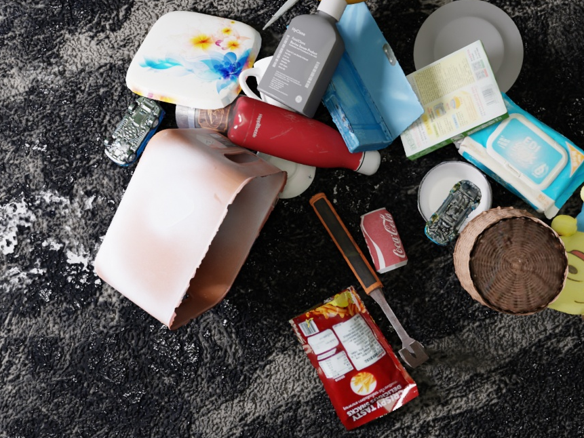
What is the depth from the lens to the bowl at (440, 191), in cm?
98.2
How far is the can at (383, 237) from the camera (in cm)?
99.2
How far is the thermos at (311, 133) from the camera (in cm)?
96.0
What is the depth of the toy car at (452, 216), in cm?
93.1
